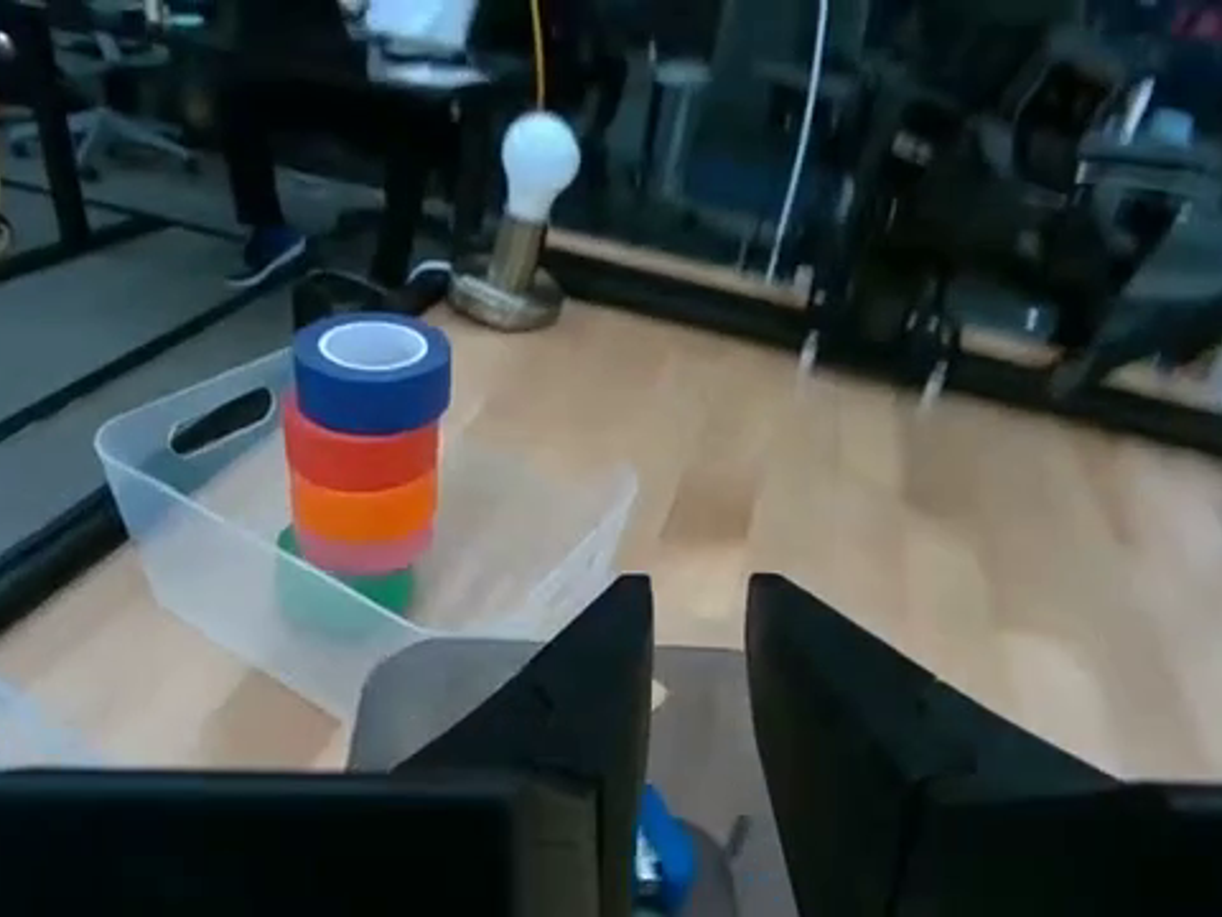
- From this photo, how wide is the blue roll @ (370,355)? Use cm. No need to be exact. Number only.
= 6
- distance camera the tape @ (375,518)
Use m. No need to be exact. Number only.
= 0.34
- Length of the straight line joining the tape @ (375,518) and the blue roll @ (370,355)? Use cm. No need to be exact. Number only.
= 7
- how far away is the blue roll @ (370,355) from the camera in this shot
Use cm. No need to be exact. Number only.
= 32
